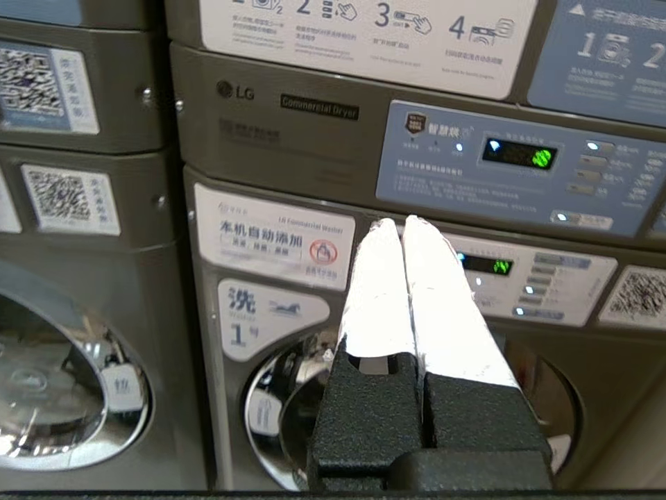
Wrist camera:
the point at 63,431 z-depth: 85 cm
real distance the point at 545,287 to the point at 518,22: 29 cm
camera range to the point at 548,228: 46 cm
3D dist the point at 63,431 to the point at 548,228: 88 cm
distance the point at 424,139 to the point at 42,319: 61 cm
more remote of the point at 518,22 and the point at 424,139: the point at 424,139
